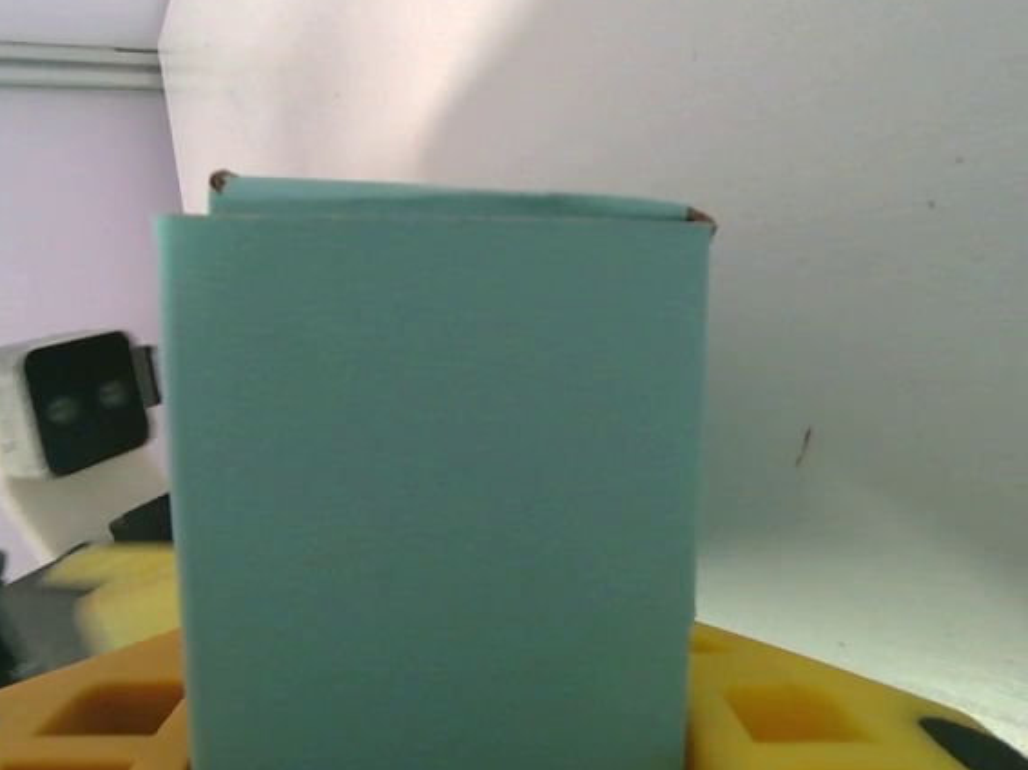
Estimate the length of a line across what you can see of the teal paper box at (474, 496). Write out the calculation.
Actual span ≈ 4.3 cm
Endpoints: (173, 496), (695, 496)
Span in the image = 695 - 173 = 522 px
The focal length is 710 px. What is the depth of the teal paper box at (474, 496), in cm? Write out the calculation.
Distance = focal length × actual span / span in the image = 710 × 4.3 / 522 = 5.8 cm
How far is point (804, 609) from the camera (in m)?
0.123
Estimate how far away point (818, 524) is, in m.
0.118
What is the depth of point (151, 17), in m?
0.576
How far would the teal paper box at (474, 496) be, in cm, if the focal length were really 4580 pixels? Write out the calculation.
Distance = focal length × actual span / span in the image = 4580 × 4.3 / 522 = 37.7 cm
